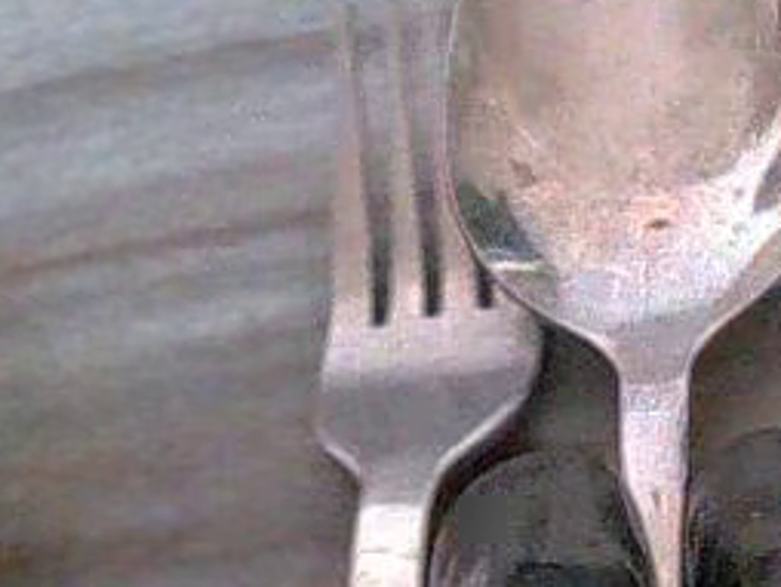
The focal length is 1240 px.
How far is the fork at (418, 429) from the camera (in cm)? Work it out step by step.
True size ≈ 1.7 cm
Opposite edges: (316, 424), (497, 434)
Apparent size = sqrt((497 - 316)^2 + (434 - 424)^2) = 181 px
Distance = focal length * true size / apparent size = 1240 * 1.7 / 181 = 11.6 cm
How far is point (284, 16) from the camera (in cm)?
16.1
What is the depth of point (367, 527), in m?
0.105
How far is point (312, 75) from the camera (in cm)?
15.1
